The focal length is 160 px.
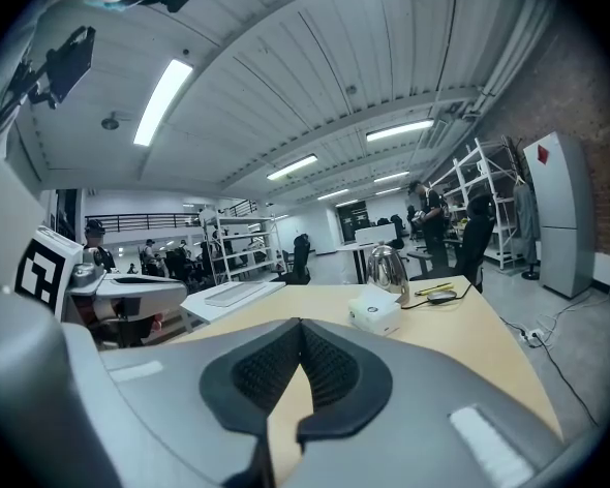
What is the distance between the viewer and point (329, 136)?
2.55 meters

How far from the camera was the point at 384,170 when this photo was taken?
14.179 ft

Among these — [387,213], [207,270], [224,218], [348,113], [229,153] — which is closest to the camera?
[348,113]

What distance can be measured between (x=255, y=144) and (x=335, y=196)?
10.418ft

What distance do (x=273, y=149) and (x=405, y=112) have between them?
8.105ft

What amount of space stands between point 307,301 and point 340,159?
3.80 metres

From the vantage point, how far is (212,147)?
2108 mm

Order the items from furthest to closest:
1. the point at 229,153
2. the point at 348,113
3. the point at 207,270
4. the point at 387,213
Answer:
the point at 387,213
the point at 207,270
the point at 229,153
the point at 348,113

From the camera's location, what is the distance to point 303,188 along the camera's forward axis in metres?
4.69

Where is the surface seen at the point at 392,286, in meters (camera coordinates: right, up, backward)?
(0.296, -0.146, -0.481)

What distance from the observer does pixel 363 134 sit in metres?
2.58

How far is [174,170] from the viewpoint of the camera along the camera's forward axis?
2.29 meters

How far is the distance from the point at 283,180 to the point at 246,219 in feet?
5.25

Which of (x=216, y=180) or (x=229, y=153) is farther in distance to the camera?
(x=216, y=180)

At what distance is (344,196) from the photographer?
4868mm

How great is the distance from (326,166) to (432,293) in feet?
13.41

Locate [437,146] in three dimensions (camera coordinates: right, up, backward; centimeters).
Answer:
(309.8, 225.7, -260.9)

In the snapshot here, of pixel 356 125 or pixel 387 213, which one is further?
pixel 387 213

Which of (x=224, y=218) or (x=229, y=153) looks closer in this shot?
(x=229, y=153)

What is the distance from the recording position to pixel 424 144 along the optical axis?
275.1 centimetres

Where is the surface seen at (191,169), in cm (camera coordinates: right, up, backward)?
(-222.0, 146.4, -248.2)

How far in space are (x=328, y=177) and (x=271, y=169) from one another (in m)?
1.63

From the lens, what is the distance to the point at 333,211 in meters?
5.08
